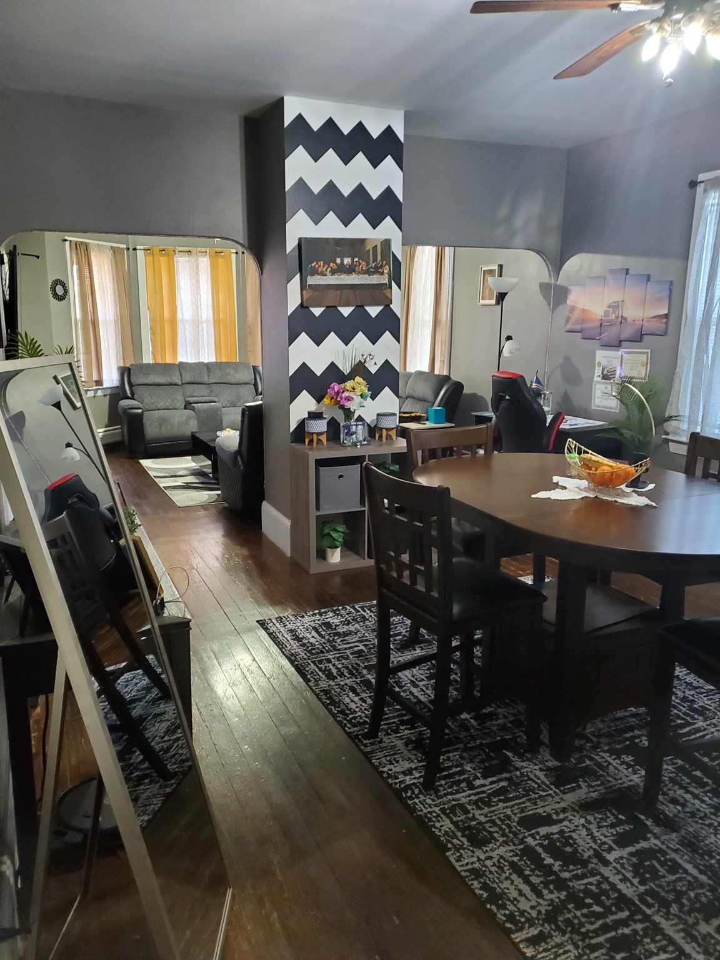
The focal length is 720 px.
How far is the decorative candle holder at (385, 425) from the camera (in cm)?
472.9
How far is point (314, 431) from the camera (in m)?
4.47
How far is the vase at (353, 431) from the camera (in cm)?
455.7
